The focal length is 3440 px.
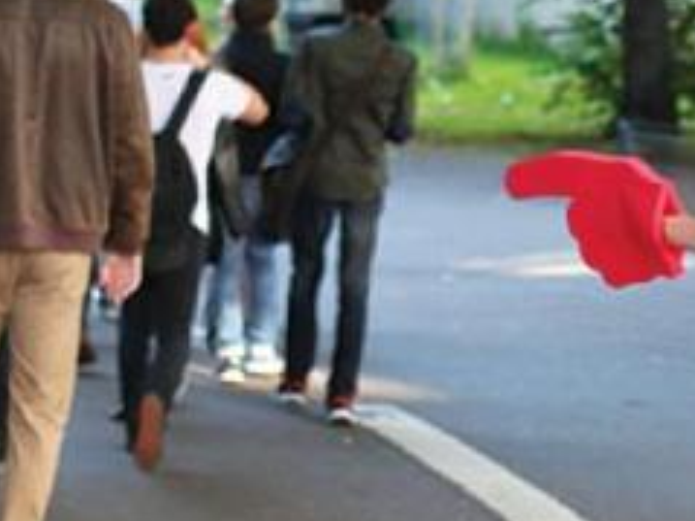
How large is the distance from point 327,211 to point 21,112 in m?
4.78

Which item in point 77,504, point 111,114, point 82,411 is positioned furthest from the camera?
point 82,411

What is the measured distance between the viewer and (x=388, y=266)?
20.1 m

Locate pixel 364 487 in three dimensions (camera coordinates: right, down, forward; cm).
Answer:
(6, 75, 1142)

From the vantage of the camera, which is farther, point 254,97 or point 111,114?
point 254,97

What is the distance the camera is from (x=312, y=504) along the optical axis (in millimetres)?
11024

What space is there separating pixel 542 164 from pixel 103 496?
5456 mm

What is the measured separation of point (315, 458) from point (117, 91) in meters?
3.42

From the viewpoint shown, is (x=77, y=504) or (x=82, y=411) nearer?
(x=77, y=504)

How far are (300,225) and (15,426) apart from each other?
4745 millimetres

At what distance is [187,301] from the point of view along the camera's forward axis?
12.0 metres

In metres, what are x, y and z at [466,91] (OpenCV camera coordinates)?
(1.57, -2.21, 45.08)

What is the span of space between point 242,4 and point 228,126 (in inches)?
35.5

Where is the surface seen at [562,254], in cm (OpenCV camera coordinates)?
(133, -4, 2122)

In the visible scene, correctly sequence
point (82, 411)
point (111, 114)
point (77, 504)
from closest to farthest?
point (111, 114) < point (77, 504) < point (82, 411)

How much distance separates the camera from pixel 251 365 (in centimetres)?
1478

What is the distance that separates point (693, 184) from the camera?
95.3 feet

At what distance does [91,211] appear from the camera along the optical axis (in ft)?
29.0

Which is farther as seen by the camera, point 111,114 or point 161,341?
point 161,341

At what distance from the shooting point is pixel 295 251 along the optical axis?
13694mm

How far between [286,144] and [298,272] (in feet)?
1.69

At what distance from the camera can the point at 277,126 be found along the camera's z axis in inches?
566

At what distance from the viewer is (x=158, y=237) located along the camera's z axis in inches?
470
